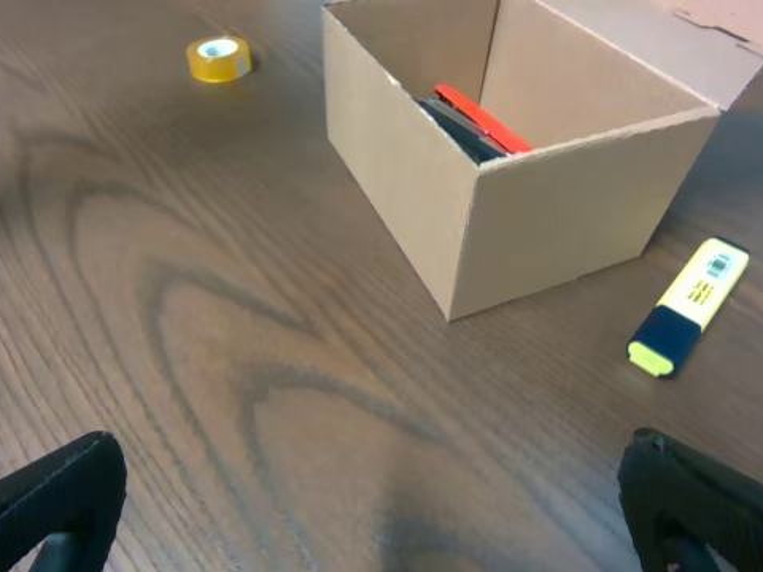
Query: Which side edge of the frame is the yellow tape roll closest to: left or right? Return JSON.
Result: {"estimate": "left"}
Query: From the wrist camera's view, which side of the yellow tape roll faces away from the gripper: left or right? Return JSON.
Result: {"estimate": "left"}
